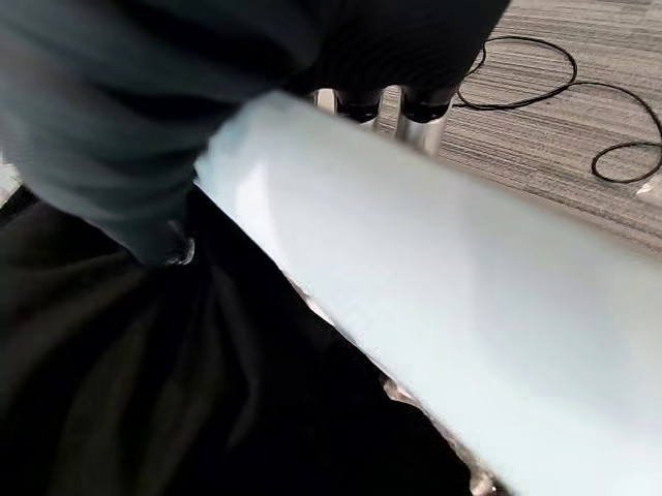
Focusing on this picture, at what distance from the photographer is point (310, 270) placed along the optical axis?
67 millimetres

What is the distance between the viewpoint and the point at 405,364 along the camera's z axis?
0.187 feet

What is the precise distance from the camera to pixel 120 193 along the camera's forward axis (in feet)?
0.227

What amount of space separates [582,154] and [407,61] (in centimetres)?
65.7

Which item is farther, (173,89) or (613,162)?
(613,162)

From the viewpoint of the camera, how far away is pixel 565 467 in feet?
0.145

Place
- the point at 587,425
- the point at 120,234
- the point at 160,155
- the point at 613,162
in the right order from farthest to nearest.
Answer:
1. the point at 613,162
2. the point at 120,234
3. the point at 160,155
4. the point at 587,425

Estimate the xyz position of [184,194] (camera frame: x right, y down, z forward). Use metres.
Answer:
(-0.032, -0.017, 0.080)

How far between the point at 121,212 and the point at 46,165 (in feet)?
0.054

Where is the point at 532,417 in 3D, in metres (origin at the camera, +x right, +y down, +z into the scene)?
(0.030, 0.022, 0.046)

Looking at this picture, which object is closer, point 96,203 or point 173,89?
point 173,89

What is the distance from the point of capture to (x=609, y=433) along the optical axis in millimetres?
41

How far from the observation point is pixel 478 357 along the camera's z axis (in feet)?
0.158

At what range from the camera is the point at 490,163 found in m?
0.604

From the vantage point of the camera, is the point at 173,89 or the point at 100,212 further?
the point at 100,212

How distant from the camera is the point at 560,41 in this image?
0.645 metres

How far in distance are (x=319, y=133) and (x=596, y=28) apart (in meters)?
0.898

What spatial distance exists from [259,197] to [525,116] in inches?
28.64

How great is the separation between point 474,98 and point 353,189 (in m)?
0.770

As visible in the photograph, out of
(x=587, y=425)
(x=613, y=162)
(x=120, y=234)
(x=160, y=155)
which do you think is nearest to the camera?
(x=587, y=425)

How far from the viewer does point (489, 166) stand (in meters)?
0.604

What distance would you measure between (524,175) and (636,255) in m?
0.634

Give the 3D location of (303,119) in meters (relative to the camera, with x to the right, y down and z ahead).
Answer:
(-0.002, -0.028, 0.063)
